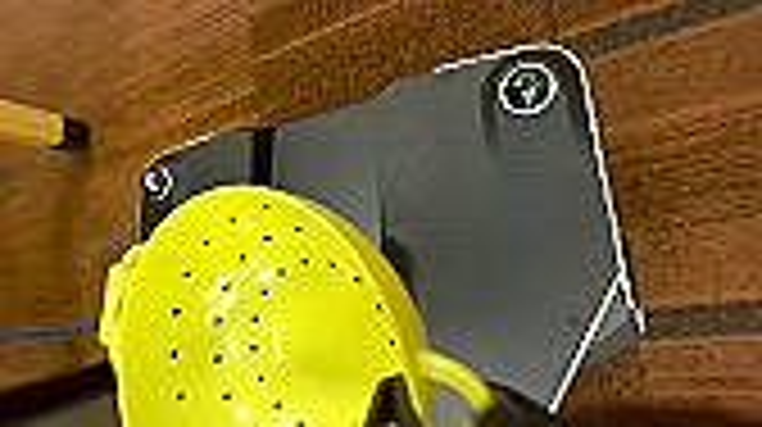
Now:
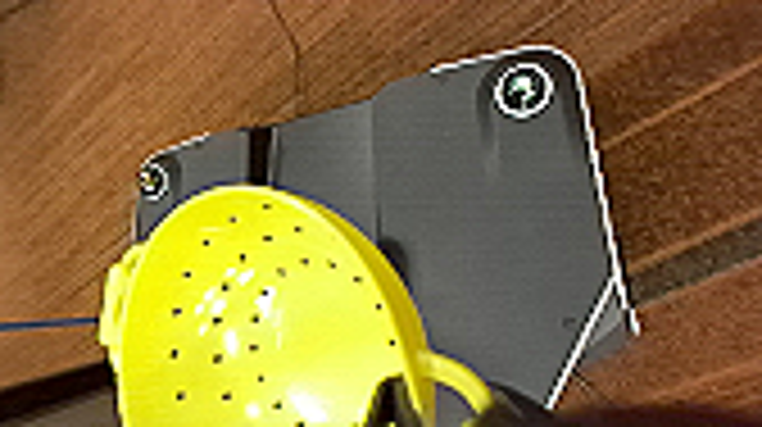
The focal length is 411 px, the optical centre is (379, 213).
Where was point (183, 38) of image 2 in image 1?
out of view
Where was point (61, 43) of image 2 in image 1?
out of view
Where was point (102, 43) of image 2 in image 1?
out of view
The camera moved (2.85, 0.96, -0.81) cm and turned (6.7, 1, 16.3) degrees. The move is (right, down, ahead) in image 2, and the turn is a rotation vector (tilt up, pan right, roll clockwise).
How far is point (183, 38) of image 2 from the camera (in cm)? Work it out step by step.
In image 1: out of view, so can't triangulate
Depth ≈ 97.8 cm
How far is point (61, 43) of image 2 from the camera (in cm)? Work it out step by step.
In image 1: out of view, so can't triangulate
Depth ≈ 114.1 cm
